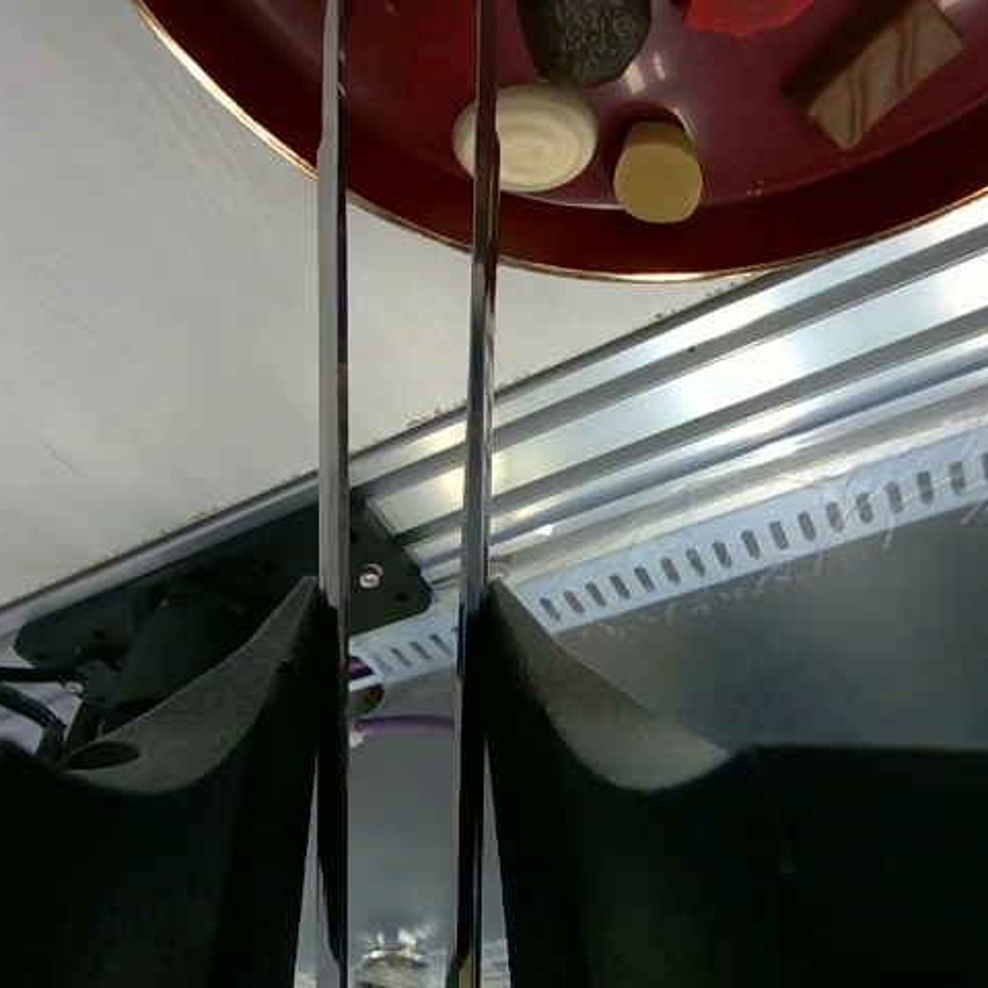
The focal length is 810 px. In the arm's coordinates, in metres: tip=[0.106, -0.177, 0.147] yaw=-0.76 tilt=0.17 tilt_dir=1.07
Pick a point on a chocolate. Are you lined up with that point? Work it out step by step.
Chocolate: at (585, 42)
Where the gripper would land: (423, 266)
Error right in the image ≈ 0.039 m
Error up in the image ≈ 0.070 m
Image right, in the arm's axes = (cos(yaw), sin(yaw)) = (cos(-0.76), sin(-0.76)) = (0.725, -0.689)
Image up, in the arm's axes = (-sin(yaw), cos(yaw)) = (0.689, 0.725)
Move = error right × image right + error up × image up = 0.039 × (0.725, -0.689) + 0.070 × (0.689, 0.725) = (0.077, 0.024) m
New position = tip + move = (0.106, -0.177) + (0.077, 0.024) = (0.183, -0.153) m
Distance to move = √(0.077² + 0.024²) = 0.081 m
Lined up (within 0.02 m)? 0.081 ≥ 0.02, so no
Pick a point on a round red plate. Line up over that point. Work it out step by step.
Round red plate: at (791, 196)
Where the gripper would land: (423, 266)
Error right in the image ≈ 0.103 m
Error up in the image ≈ 0.029 m
Image right, in the arm's axes = (cos(yaw), sin(yaw)) = (cos(-0.76), sin(-0.76)) = (0.725, -0.689)
Image up, in the arm's axes = (-sin(yaw), cos(yaw)) = (0.689, 0.725)
Move = error right × image right + error up × image up = 0.103 × (0.725, -0.689) + 0.029 × (0.689, 0.725) = (0.095, -0.050) m
New position = tip + move = (0.106, -0.177) + (0.095, -0.050) = (0.201, -0.227) m
Distance to move = √(0.095² + (-0.050)²) = 0.107 m
Already lined up (within 0.02 m)? 0.107 ≥ 0.02, so no
